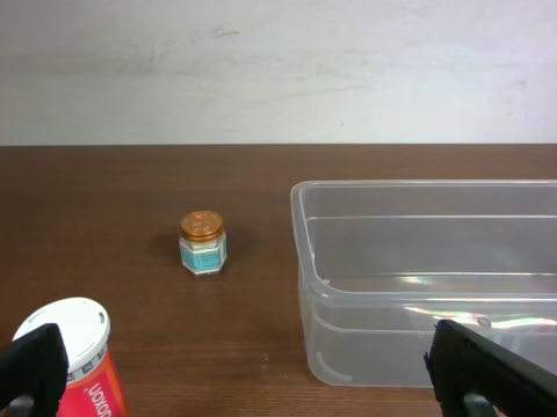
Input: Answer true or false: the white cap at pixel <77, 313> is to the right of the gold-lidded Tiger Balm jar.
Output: false
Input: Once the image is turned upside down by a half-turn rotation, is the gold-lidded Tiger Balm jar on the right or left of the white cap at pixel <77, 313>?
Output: left
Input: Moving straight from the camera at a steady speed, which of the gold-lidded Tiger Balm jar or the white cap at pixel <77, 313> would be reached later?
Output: the gold-lidded Tiger Balm jar
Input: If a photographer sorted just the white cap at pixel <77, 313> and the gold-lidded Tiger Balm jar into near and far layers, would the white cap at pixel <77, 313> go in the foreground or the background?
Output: the foreground
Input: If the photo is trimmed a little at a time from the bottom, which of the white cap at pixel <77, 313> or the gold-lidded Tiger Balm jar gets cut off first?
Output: the white cap
